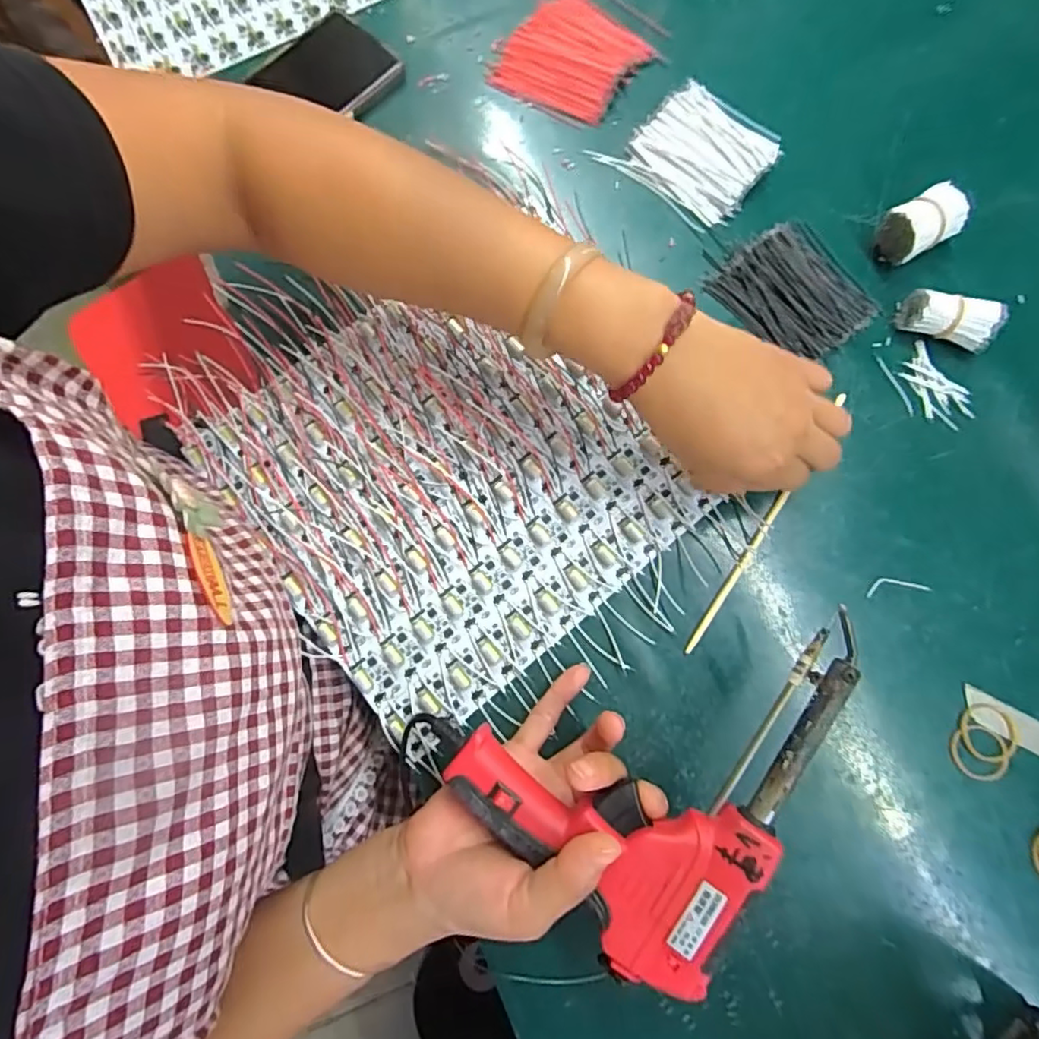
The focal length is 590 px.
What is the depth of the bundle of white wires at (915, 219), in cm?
38.5
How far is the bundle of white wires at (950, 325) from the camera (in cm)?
37.5
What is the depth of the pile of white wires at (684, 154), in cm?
41.2
